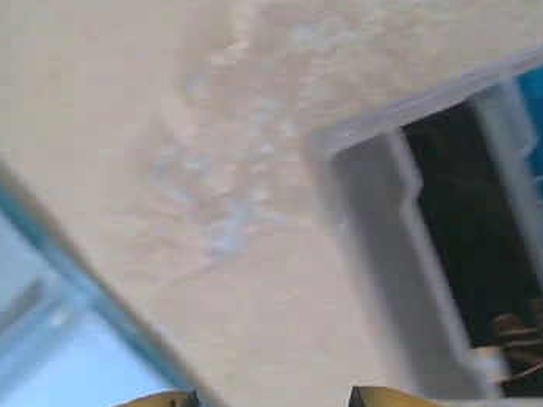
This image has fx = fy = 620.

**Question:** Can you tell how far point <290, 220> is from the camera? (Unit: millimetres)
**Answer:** 212 millimeters.

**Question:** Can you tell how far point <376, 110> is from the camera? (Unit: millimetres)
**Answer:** 214 millimeters.

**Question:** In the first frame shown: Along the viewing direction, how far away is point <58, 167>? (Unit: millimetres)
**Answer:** 207 millimeters.

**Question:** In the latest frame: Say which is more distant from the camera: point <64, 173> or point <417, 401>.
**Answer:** Point <64, 173>.

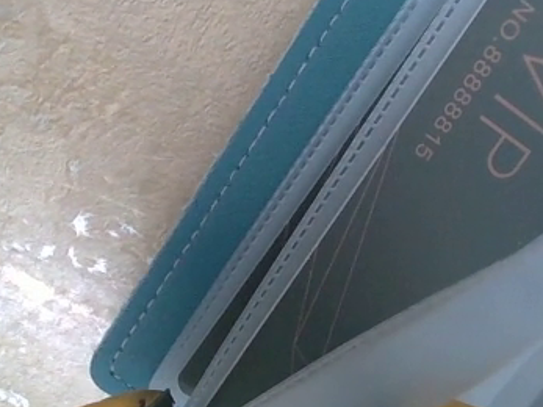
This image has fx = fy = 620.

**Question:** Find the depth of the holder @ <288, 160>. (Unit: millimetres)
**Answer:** 101 millimeters.

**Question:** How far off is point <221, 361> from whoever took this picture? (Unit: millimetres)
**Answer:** 105 millimeters.

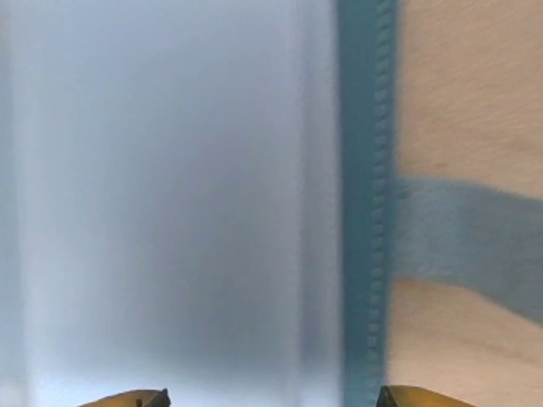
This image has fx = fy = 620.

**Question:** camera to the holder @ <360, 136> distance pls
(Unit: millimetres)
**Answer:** 128 millimeters.

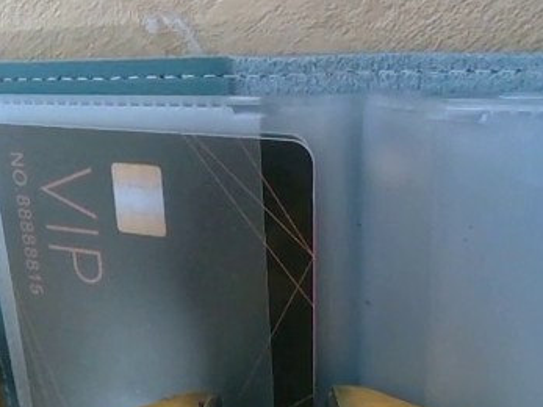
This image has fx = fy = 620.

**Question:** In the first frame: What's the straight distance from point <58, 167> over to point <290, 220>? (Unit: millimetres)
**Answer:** 80 millimeters.

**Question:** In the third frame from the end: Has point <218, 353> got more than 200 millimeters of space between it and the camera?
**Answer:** No.

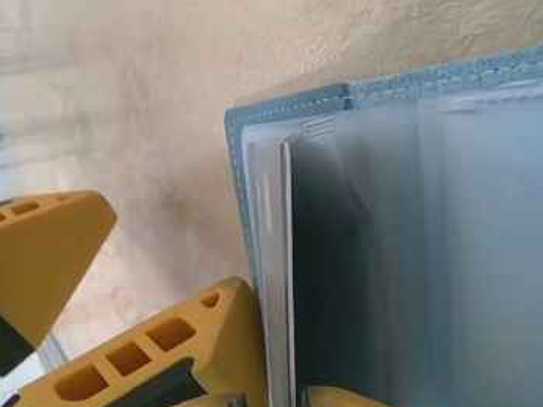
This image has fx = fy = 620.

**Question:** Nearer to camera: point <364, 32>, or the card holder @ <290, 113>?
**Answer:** Point <364, 32>.

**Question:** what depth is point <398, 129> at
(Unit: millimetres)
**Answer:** 101 millimeters.

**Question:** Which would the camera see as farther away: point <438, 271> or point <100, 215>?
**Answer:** Point <100, 215>.

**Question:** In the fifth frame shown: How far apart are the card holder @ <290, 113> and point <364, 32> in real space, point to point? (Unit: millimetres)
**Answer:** 30 millimeters.

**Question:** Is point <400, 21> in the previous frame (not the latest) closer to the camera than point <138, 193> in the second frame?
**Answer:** Yes.

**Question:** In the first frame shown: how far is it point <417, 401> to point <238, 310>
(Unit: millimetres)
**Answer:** 131 millimeters.

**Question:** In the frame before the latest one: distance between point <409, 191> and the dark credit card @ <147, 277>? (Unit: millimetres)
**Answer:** 41 millimeters.

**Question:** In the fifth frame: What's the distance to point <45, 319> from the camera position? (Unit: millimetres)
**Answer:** 239 millimeters.

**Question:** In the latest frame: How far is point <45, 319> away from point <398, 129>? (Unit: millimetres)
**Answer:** 184 millimeters.

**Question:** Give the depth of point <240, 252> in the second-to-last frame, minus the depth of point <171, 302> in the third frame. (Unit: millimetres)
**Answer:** -44 millimeters.

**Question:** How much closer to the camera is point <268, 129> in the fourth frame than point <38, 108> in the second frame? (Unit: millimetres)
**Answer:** 27 millimeters.

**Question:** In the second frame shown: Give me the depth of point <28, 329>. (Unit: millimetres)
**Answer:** 115 millimeters.

